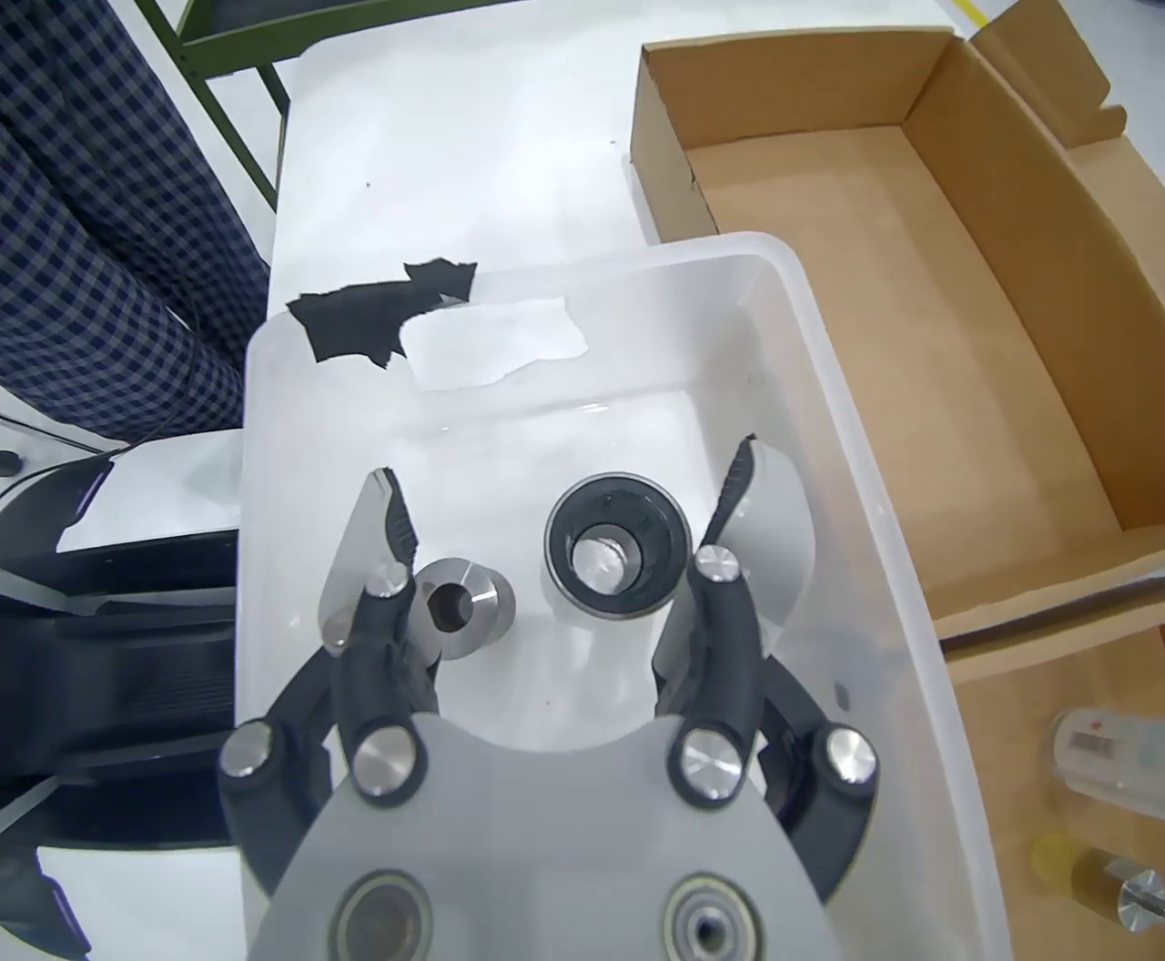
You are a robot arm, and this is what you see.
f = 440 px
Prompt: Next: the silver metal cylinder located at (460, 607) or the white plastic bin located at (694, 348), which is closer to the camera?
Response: The closer one is the silver metal cylinder.

